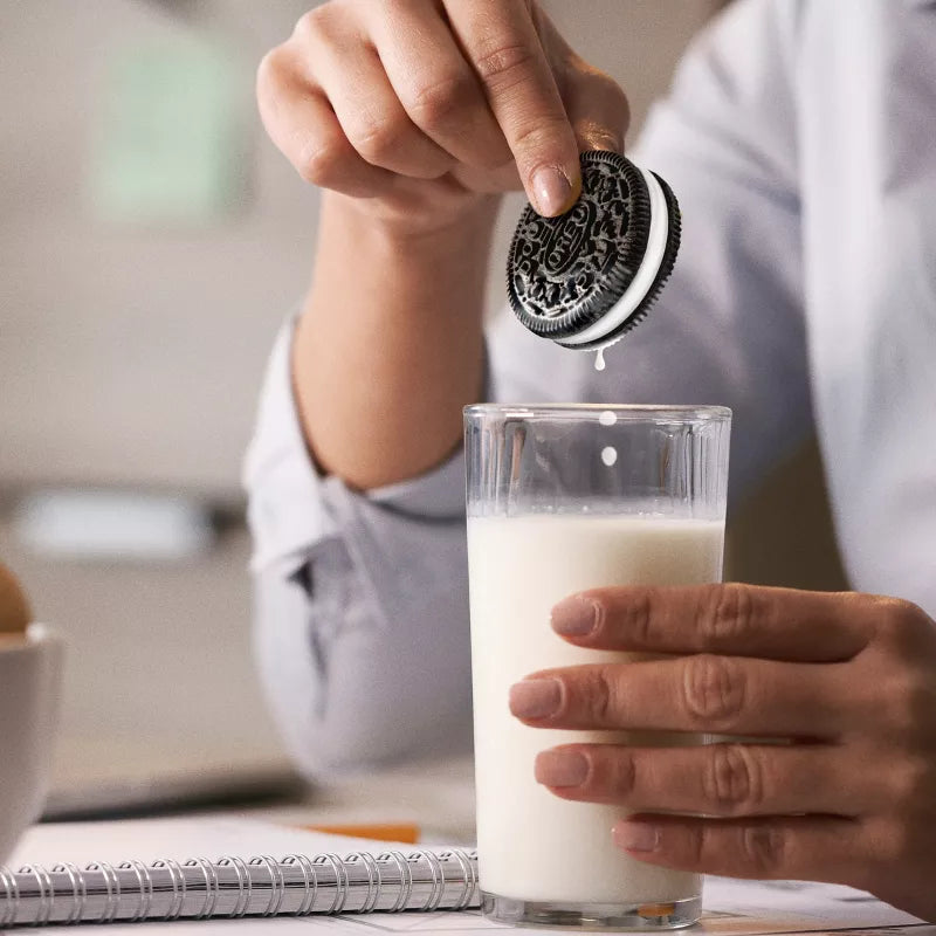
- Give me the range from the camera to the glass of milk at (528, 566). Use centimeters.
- approximately 53.2 cm
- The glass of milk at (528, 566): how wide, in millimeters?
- approximately 62 mm
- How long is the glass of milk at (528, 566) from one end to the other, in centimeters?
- approximately 12.8 cm
